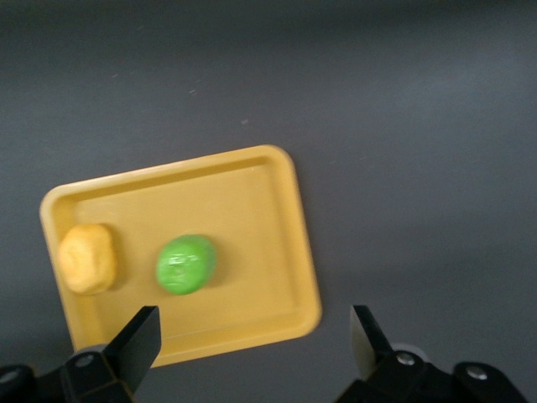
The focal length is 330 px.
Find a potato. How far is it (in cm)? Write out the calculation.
Location: (86, 258)
Endpoints: (87, 224), (87, 295)
Size in the image = 295 - 224 = 71 px
Physical size ≈ 8.7 cm
Depth = focal length × physical size / size in the image = 330 × 8.7 / 71 = 40.4 cm
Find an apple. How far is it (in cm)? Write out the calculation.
Location: (185, 264)
Endpoints: (156, 265), (215, 265)
Size in the image = 215 - 156 = 59 px
Physical size ≈ 6.9 cm
Depth = focal length × physical size / size in the image = 330 × 6.9 / 59 = 38.6 cm
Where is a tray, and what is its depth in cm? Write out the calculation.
Location: (268, 211)
Endpoints: (57, 286), (307, 236)
Size in the image = √((307 - 57)² + (286 - 236)²) = 255 px
Physical size ≈ 33.6 cm
Depth = focal length × physical size / size in the image = 330 × 33.6 / 255 = 43.5 cm
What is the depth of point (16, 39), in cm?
42.0
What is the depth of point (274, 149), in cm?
42.5
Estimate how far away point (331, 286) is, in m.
0.466
